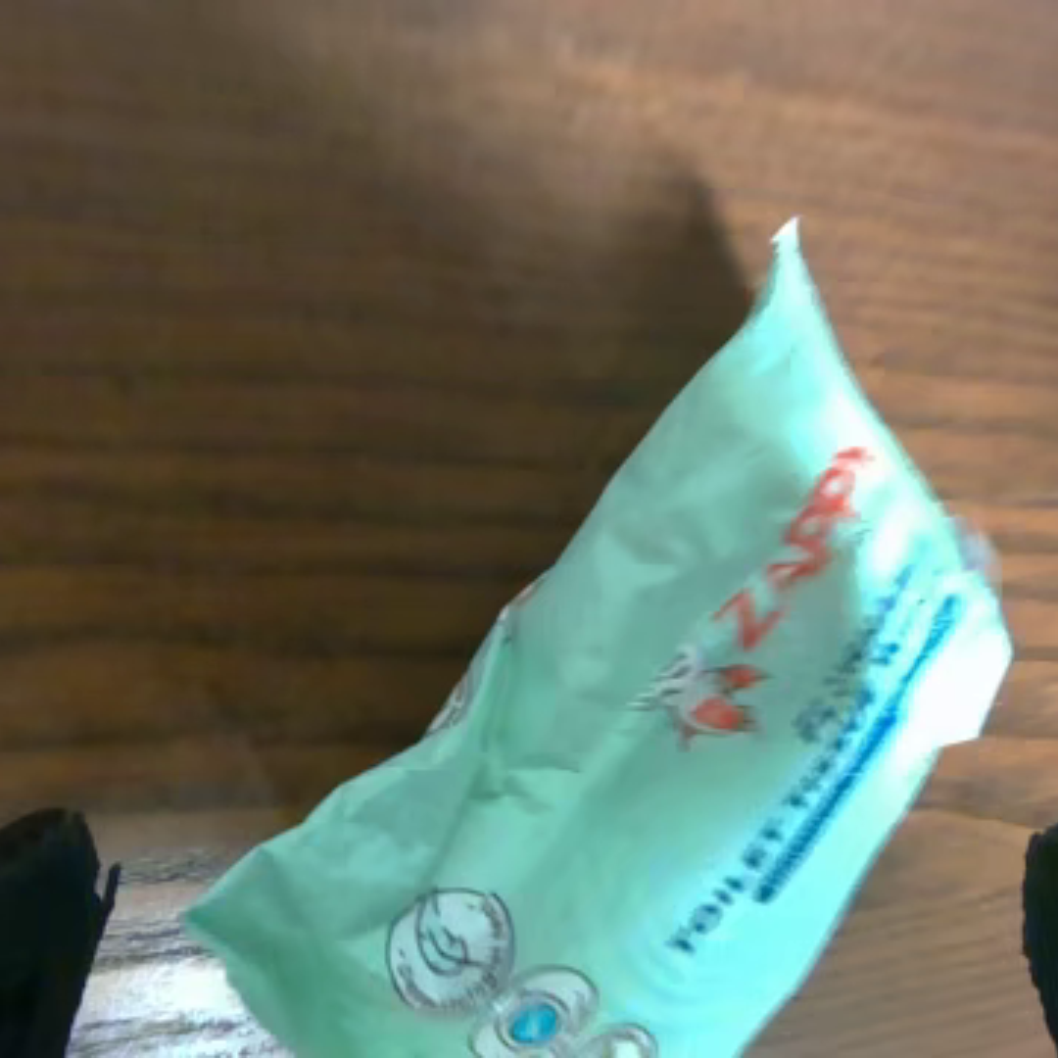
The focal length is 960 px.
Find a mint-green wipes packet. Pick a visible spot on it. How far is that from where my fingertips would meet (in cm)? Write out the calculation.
Where the fingertips would meet: pixel (553, 869), depth ≈ 9.5 cm
Mint-green wipes packet: pixel (559, 894), depth ≈ 10.7 cm
Ahead = object depth − fingertip depth = 10.7 − 9.5 = 1.2 cm
Right of the fingertips ≈ 0.1 cm
Down from the fingertips ≈ 0.7 cm
Total distance = √(ahead² + right² + down²) = √(1.2² + 0.1² + 0.7²) = 1.4 cm
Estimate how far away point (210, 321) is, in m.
0.134
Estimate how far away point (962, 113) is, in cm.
17.9
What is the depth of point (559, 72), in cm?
15.2
